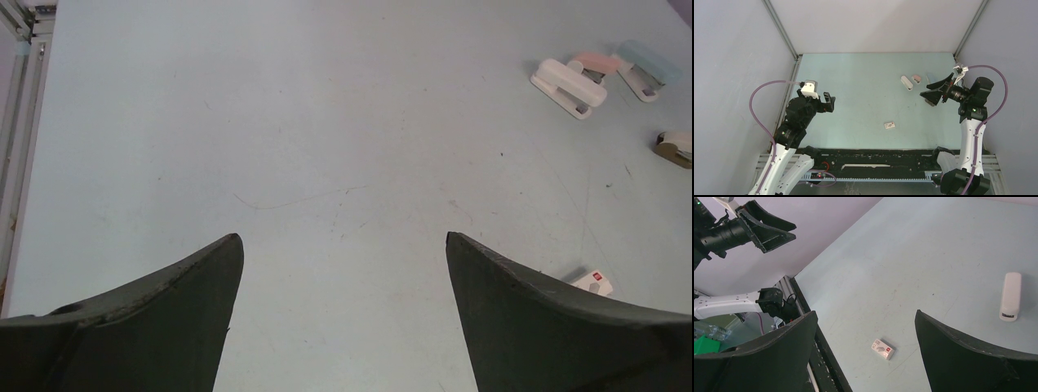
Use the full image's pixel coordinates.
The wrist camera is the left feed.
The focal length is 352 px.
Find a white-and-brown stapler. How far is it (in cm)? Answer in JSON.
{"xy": [674, 149], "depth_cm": 50.8}
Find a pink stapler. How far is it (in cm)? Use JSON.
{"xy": [595, 63], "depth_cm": 54.5}
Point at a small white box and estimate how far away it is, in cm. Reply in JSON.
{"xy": [593, 282], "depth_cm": 40.8}
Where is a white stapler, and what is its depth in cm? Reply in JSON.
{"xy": [569, 83], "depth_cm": 51.6}
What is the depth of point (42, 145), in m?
0.43
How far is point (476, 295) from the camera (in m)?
0.11
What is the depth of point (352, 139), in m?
0.48
